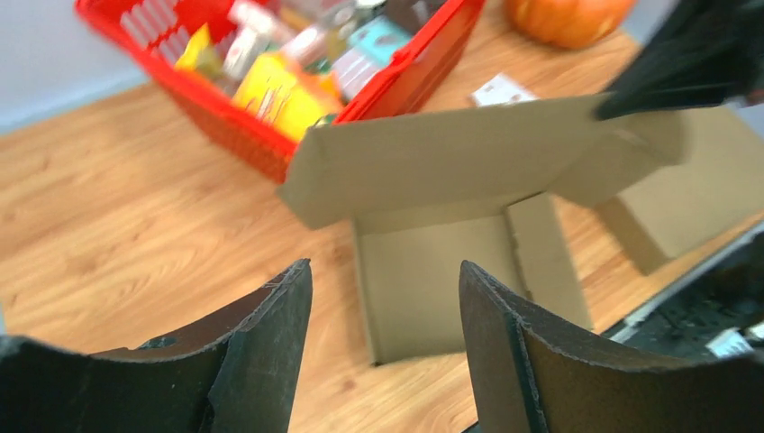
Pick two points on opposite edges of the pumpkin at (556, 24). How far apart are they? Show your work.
True size ≈ 17.5 cm
Endpoints: (511, 24), (619, 24)
Apparent size = 619 − 511 = 108 px
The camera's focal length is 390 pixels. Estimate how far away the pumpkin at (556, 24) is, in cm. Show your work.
Distance = focal length × true size / apparent size = 390 × 17.5 / 108 = 63.2 cm
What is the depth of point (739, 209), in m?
0.524
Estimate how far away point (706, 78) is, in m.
0.245
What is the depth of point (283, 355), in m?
0.107
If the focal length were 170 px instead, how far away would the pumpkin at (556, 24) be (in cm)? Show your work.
Distance = focal length × true size / apparent size = 170 × 17.5 / 108 = 27.5 cm
